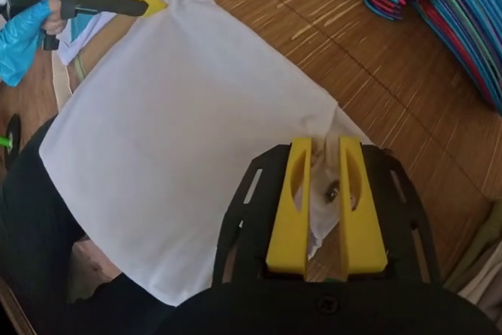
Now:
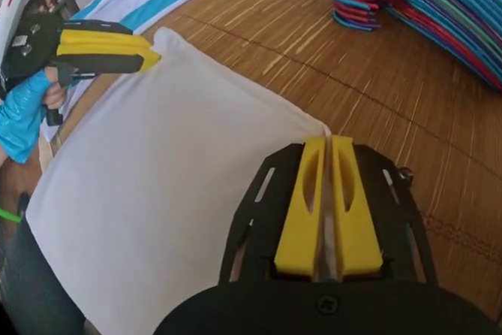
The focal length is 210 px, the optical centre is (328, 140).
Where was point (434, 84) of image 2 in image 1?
[434, 82]
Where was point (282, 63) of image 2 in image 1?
[310, 32]
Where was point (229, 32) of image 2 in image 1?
out of view
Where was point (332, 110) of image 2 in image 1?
[343, 85]
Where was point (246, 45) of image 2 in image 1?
[280, 7]
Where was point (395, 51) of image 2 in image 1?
[408, 44]
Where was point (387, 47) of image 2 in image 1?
[403, 39]
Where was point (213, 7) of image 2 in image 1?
out of view
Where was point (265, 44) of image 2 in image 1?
[298, 10]
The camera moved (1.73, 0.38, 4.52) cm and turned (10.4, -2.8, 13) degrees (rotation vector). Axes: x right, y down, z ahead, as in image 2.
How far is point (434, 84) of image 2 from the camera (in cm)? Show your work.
Same point in image 1: (434, 82)
Lens distortion: too large to triangulate
Depth by eye ≈ 25.7 cm
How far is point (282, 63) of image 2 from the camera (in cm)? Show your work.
Same point in image 1: (310, 32)
Lens distortion: too large to triangulate
Depth by eye ≈ 23.3 cm
